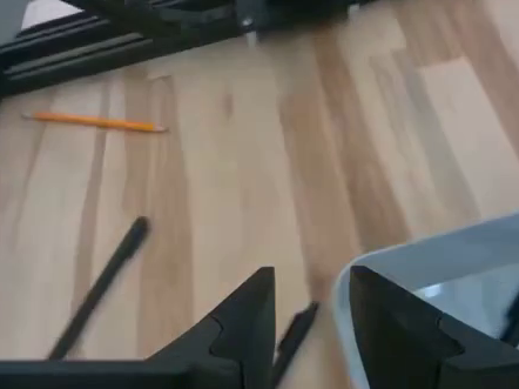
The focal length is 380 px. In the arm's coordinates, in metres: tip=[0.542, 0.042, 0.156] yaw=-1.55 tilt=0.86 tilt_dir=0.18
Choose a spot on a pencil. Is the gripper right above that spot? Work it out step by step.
Pencil: at (48, 116)
Where the gripper would land: (336, 356)
Offset right in the picture ≈ -0.290 m
Offset up in the picture ≈ 0.249 m
Picture right, in the arm's axes = (cos(yaw), sin(yaw)) = (cos(-1.55), sin(-1.55)) = (0.021, -1.000)
Picture up, in the arm's axes = (-sin(yaw), cos(yaw)) = (1.000, 0.021)
Move = offset right × picture right + offset up × picture up = -0.290 × (0.021, -1.000) + 0.249 × (1.000, 0.021) = (0.243, 0.295) m
Target = tip + move = (0.542, 0.042) + (0.243, 0.295) = (0.785, 0.337) m
Length of the move = √(0.243² + 0.295²) = 0.382 m
Lined up (within 0.02 m)? 0.382 ≥ 0.02, so no
